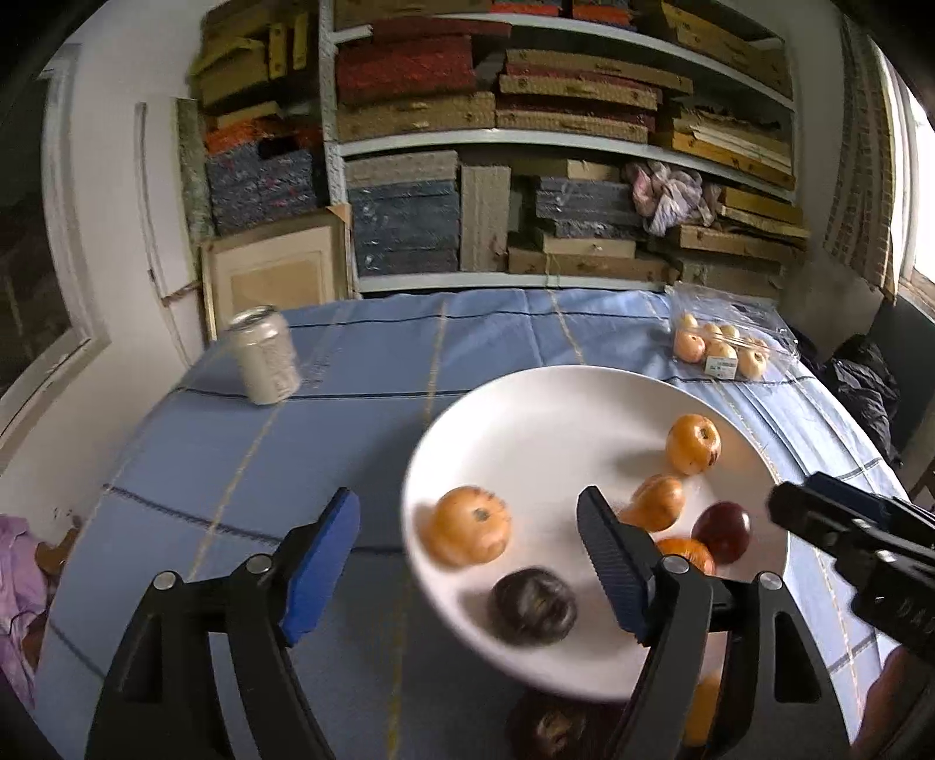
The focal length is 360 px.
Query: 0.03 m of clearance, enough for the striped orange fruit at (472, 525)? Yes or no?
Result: No.
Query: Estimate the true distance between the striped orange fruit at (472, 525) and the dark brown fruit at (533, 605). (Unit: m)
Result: 0.052 m.
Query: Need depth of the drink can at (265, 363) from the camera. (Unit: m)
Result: 0.305 m.
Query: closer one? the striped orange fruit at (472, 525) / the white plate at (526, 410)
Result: The striped orange fruit.
